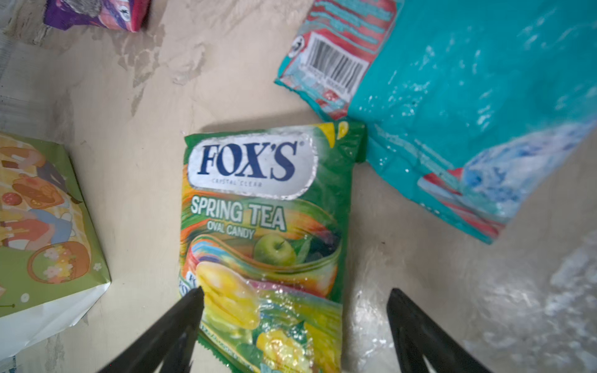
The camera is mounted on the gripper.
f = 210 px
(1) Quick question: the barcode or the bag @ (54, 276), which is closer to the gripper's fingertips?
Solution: the barcode
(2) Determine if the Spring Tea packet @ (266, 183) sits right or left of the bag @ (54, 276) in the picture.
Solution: right
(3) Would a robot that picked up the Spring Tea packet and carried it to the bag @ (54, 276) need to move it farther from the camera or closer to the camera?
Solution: farther
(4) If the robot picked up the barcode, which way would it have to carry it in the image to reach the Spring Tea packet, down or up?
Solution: down
